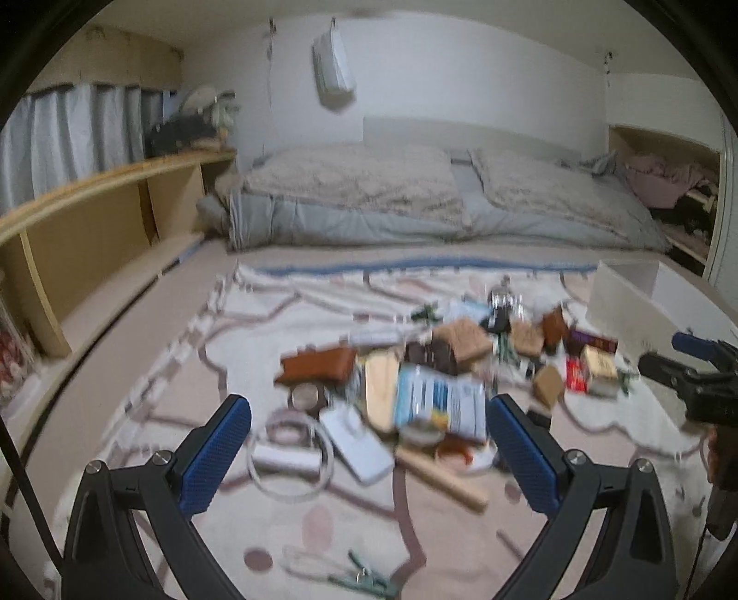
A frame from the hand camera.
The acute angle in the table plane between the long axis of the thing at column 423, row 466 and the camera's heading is 48 deg.
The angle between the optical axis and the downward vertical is 59 deg.
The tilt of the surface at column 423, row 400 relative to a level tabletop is 12 deg.
